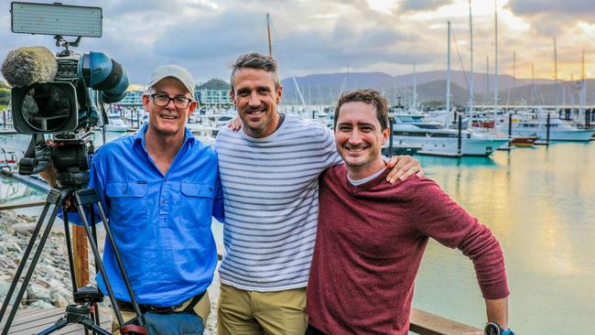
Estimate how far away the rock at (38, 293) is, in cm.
509.0
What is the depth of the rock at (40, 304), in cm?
470.3
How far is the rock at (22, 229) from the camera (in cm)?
730.9
